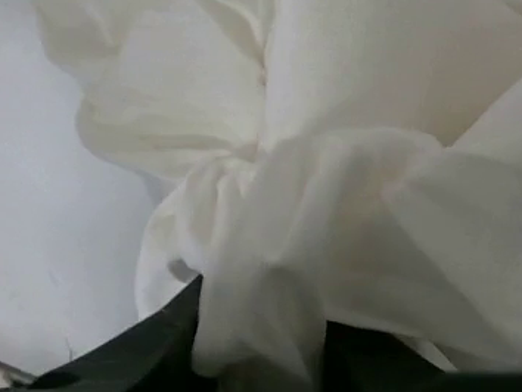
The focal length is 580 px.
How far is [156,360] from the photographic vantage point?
0.277 feet

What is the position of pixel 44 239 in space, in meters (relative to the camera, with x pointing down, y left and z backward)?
(0.030, 0.148, -0.404)

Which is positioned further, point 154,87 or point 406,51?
point 154,87

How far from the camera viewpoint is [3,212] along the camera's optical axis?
16.18 inches

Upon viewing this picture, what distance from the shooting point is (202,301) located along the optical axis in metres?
0.105

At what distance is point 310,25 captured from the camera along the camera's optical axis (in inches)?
5.18

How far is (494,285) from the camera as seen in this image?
104 millimetres

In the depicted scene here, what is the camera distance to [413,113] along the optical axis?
0.130 m

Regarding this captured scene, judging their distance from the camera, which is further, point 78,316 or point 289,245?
point 78,316

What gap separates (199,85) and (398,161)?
0.093 metres

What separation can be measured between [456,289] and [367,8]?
0.066m

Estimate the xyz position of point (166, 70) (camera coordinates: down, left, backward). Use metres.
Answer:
(-0.041, 0.031, -0.190)

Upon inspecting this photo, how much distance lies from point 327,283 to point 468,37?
2.82 inches

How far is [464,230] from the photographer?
106 mm

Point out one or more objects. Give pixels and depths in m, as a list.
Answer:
- clothing (398, 71): 0.129 m

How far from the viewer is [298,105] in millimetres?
129

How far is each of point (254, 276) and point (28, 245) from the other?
0.361 m

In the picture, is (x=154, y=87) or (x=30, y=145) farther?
(x=30, y=145)
